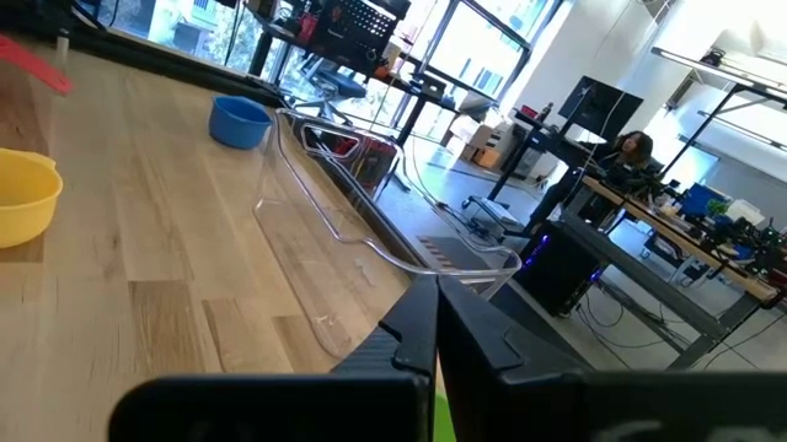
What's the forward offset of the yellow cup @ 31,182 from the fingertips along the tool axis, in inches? 6.6 inches
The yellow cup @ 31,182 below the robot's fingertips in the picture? nope
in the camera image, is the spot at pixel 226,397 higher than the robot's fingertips nope
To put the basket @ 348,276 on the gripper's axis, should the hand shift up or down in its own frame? down
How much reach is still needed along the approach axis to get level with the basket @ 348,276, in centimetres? 26.8 centimetres
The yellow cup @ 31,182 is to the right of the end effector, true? nope
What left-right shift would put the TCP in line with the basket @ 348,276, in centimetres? 6.5 centimetres left
